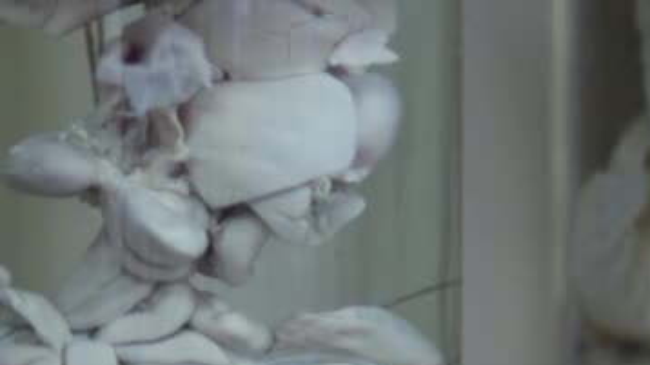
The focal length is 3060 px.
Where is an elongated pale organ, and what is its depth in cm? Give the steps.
Position in the image: (267, 137)
Opposite edges: (189, 157), (354, 113)
Span in the image = √((354 - 189)² + (157 - 113)²) = 171 px
Actual span ≈ 2.8 cm
Depth = focal length · actual span / span in the image = 3060 · 2.8 / 171 = 50.1 cm
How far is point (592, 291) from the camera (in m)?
0.59
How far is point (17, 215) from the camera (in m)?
0.51
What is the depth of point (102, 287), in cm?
50.4
